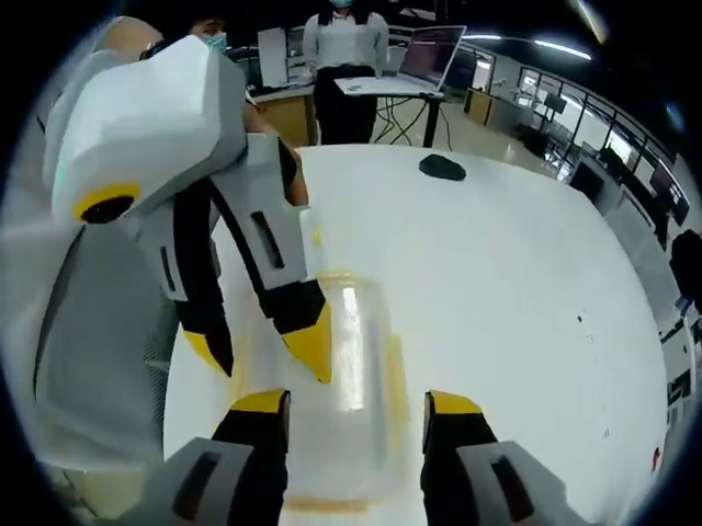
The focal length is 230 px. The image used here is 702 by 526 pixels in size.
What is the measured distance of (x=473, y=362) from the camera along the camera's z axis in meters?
0.21

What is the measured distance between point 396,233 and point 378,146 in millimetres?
327

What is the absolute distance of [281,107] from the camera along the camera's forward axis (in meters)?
1.32

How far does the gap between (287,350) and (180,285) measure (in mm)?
141

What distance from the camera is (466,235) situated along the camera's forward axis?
1.059 feet

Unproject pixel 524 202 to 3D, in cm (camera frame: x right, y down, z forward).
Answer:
(39.6, -17.9, 40.0)

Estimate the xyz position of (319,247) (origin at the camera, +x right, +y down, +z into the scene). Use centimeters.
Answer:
(-4.3, -4.3, 30.3)

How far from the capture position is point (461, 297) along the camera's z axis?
0.853 feet

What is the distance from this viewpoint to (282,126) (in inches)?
56.95

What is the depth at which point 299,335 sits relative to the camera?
0.11 m

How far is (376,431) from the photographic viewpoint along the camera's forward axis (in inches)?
7.04

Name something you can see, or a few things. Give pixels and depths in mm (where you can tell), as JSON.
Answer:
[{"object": "black mouse", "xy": [443, 167], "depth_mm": 413}, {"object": "laptop", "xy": [428, 53]}, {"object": "white counter", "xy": [516, 284], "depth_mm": 271}]

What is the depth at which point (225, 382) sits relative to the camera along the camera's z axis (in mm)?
199

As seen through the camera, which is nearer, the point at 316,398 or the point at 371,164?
the point at 316,398

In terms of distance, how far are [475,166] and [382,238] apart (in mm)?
394

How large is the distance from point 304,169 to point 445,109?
502.5 centimetres

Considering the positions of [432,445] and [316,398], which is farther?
[316,398]

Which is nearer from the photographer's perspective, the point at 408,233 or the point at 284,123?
the point at 408,233
